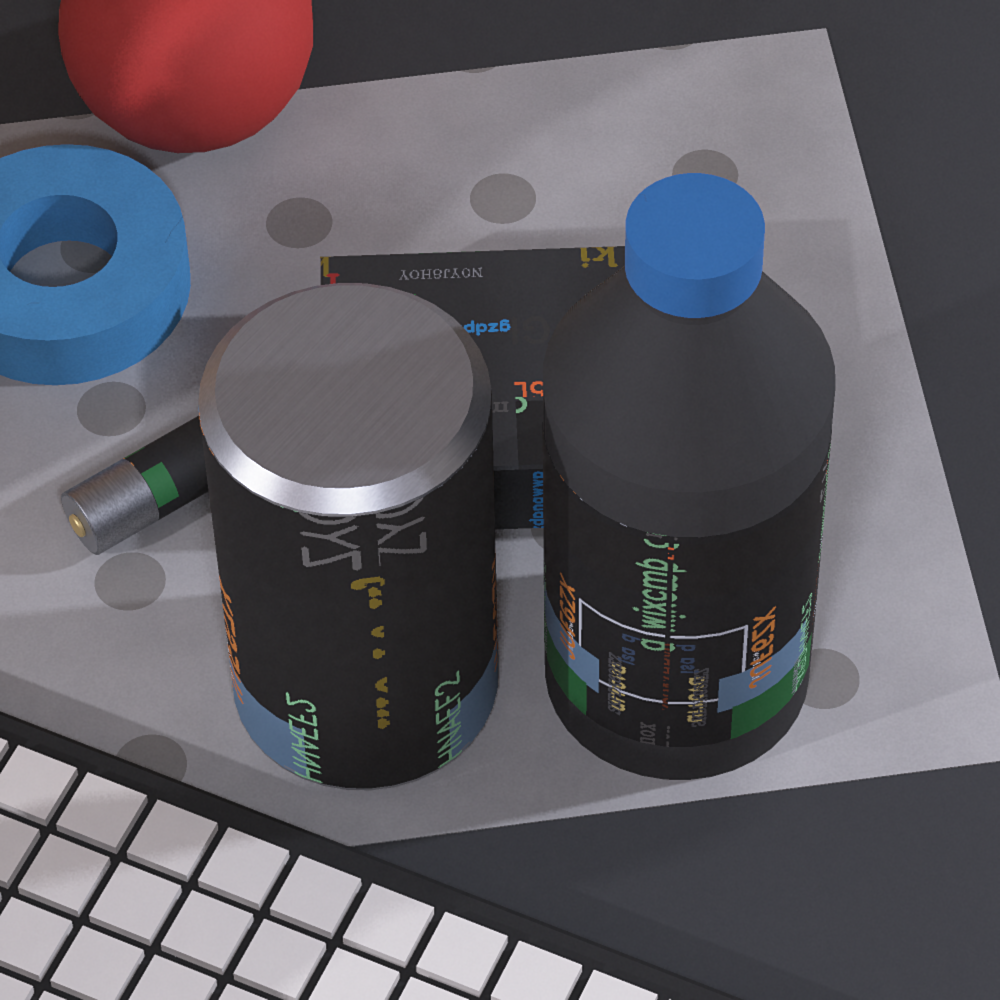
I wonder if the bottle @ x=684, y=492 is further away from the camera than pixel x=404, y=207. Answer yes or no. No.
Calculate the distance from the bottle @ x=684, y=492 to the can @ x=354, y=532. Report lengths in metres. 0.074 m.
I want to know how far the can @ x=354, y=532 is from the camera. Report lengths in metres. 0.865 m.
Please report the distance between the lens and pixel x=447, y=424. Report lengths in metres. 0.869 m.
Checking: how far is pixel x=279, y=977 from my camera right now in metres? 0.906 m.
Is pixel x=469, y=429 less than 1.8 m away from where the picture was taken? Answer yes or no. Yes.
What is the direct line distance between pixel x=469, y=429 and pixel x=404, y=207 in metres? 0.208 m.
